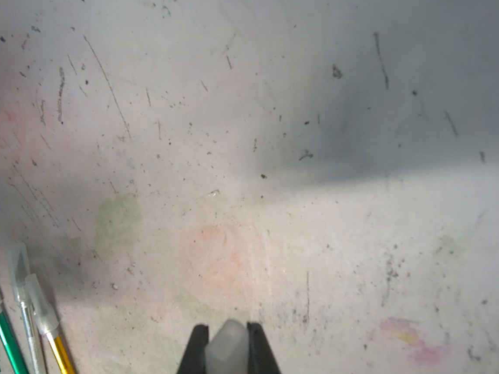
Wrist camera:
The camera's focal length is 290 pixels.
Operator: tool tip to the translucent whitish protective cap at <226, 360>, distance please
(Unit: cm)
Robot: Estimated at 1.9 cm.
